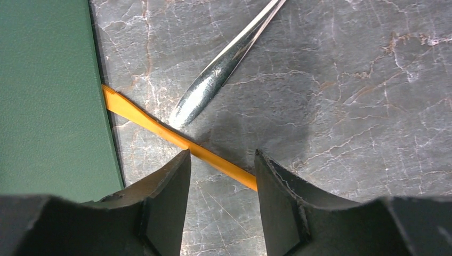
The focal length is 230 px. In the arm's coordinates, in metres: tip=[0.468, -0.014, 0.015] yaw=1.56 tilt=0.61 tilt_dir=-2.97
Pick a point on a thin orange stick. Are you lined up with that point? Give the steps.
Thin orange stick: pixel (120, 106)
Spot straight below the gripper: (223, 150)
Error right in the picture ≈ -0.069 m
Error up in the picture ≈ 0.029 m
Picture right, in the arm's axes = (cos(yaw), sin(yaw)) = (cos(1.56), sin(1.56)) = (0.011, 1.000)
Picture up, in the arm's axes = (-sin(yaw), cos(yaw)) = (-1.000, 0.011)
Move = error right × picture right + error up × picture up = -0.069 × (0.011, 1.000) + 0.029 × (-1.000, 0.011) = (-0.030, -0.069) m
Goal = tip + move = (0.468, -0.014) + (-0.030, -0.069) = (0.438, -0.083) m
Length of the move = √((-0.030)² + (-0.069)²) = 0.075 m
Lined up (within 0.02 m)? 0.075 ≥ 0.02, so no
